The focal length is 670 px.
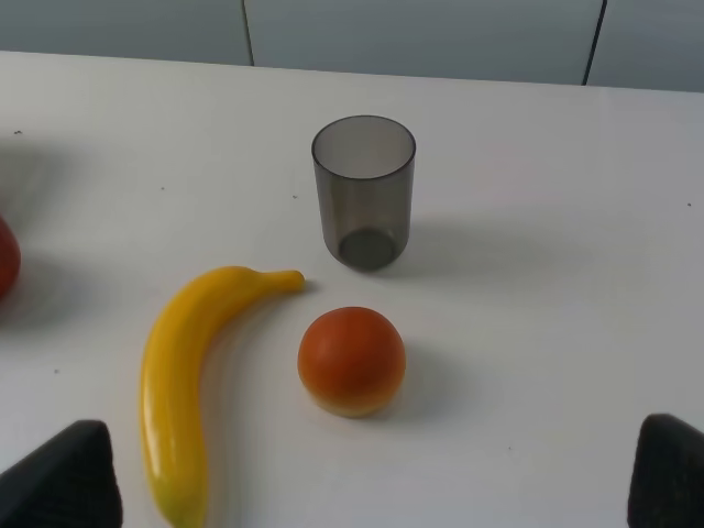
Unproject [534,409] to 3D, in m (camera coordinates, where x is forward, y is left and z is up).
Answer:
(0.423, -0.113, -0.091)

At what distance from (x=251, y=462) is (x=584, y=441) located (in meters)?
0.20

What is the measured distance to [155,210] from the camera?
1.781 feet

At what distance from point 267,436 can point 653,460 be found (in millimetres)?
325

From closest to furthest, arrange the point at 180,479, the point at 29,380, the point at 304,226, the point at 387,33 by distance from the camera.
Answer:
the point at 180,479 < the point at 29,380 < the point at 304,226 < the point at 387,33

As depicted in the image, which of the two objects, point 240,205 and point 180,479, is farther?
point 240,205

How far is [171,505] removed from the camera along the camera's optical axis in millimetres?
349

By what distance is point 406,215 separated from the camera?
47.7 centimetres

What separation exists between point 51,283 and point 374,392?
264mm

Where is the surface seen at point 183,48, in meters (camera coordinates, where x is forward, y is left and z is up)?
(0.862, 0.219, 0.276)

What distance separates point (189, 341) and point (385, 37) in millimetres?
520

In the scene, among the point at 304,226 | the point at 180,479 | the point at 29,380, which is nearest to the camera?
the point at 180,479

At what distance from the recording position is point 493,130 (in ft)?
2.00

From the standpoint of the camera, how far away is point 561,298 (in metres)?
0.48

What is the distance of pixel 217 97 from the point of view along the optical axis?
0.65 meters

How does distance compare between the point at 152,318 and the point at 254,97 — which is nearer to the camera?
the point at 152,318

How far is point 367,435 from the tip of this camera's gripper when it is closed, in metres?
0.30

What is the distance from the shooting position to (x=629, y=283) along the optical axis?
1.608ft

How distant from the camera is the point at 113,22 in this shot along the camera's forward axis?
853mm

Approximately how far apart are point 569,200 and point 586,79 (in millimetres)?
313

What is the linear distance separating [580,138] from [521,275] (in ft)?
0.59

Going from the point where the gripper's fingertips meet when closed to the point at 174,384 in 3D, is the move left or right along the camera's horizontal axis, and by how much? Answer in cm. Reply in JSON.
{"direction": "left", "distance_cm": 10.6}

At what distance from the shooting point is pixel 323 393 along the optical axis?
0.39 meters

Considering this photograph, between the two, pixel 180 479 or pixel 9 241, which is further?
pixel 9 241

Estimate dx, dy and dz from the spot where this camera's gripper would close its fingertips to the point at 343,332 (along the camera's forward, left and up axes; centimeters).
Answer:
(26.2, 0.9, -0.9)

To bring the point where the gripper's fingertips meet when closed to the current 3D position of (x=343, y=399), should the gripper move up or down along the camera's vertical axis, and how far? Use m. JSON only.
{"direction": "down", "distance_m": 0.047}

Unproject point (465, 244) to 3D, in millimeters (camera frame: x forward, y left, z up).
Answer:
(515, -86, 16)
